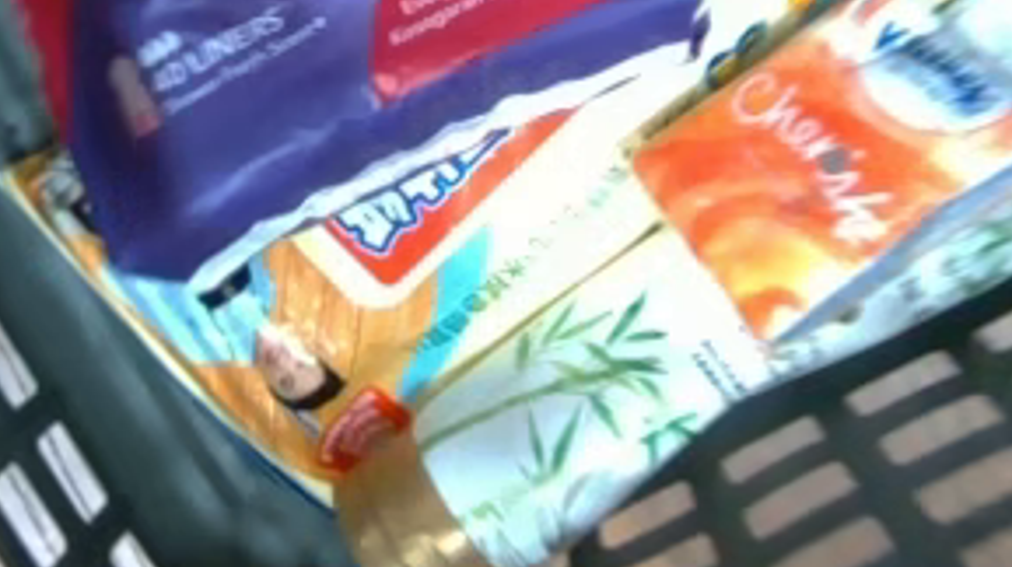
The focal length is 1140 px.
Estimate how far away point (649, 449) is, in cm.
26.5
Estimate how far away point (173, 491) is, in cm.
31.6
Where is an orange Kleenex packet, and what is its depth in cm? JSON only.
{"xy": [873, 131], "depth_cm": 24.4}
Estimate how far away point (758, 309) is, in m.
0.240
